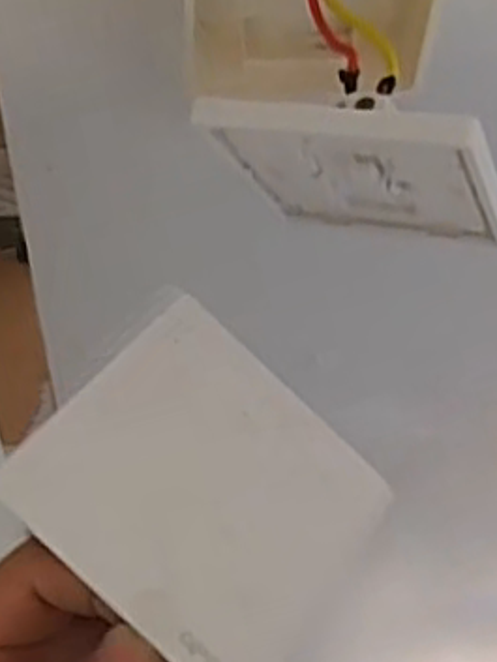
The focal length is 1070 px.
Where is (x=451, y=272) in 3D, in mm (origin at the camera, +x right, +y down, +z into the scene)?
(242, -67, 1306)

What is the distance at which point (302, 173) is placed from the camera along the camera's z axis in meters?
0.36

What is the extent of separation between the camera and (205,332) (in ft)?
1.00

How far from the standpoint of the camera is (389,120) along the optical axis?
0.31m

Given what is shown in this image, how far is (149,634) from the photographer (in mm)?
252

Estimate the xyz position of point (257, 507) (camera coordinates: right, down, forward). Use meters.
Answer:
(0.002, 0.048, 0.287)

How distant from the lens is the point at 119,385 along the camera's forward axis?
283mm

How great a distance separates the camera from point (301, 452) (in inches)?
11.79

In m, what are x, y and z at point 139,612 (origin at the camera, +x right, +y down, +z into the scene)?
(-0.026, 0.068, 0.254)

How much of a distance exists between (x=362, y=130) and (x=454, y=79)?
138mm

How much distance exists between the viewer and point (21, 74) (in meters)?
0.42

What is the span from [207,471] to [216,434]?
1.1 centimetres

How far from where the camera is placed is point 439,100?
0.45 meters

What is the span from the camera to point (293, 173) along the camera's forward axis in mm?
360
